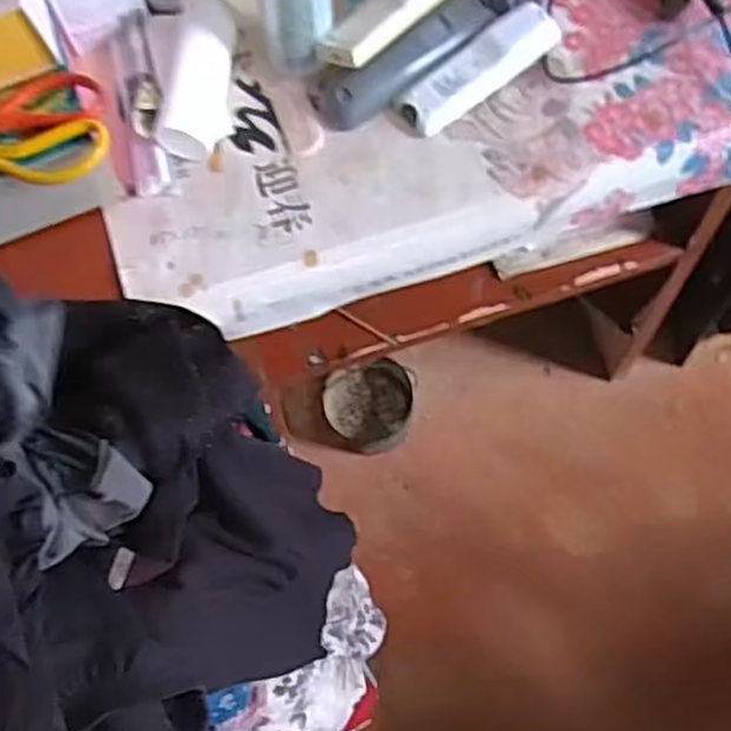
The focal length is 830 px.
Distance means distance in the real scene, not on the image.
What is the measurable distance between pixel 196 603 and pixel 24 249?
1.156ft

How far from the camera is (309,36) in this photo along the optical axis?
2.602 feet

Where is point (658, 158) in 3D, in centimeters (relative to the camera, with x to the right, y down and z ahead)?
(26.0, -18.0, 79.1)

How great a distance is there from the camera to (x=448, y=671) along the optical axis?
1227mm

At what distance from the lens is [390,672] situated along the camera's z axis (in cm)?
122.6

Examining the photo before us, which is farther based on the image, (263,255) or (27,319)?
(263,255)

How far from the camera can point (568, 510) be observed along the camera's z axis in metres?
1.314

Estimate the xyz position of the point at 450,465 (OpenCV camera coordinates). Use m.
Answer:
(0.138, 0.166, 1.358)

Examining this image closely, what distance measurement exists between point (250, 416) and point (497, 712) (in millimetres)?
708

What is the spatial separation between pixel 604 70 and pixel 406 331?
1.132 ft

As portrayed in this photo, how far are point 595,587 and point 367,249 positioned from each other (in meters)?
0.745

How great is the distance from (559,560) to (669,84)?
72.7 centimetres

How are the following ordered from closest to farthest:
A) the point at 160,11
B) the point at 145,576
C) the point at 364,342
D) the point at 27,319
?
the point at 27,319
the point at 145,576
the point at 160,11
the point at 364,342

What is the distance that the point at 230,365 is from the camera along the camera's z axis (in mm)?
696

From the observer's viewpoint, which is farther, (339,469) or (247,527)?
(339,469)

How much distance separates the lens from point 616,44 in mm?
844

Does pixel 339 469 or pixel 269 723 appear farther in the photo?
pixel 339 469

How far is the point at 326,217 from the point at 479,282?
311mm

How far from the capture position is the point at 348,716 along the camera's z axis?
85.4cm

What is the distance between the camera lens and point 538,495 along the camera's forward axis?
1335mm

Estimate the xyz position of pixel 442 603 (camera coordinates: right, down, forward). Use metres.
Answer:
(0.121, 0.378, 1.283)

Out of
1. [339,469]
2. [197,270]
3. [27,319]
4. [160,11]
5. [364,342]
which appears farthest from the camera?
[339,469]

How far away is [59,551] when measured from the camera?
653 mm
